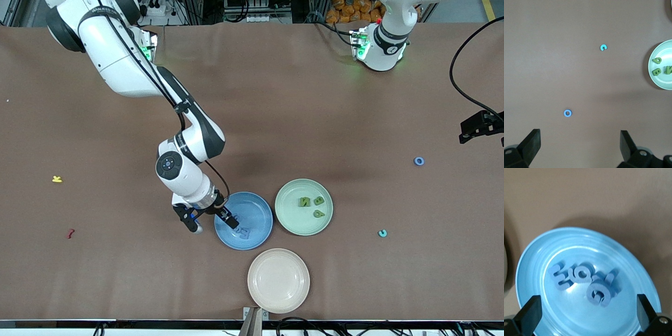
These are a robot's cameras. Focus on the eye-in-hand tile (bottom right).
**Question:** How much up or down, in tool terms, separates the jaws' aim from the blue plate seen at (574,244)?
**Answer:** up: 48 mm

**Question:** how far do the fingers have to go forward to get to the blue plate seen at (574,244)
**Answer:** 42 mm

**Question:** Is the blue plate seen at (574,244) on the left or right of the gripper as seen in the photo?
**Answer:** left

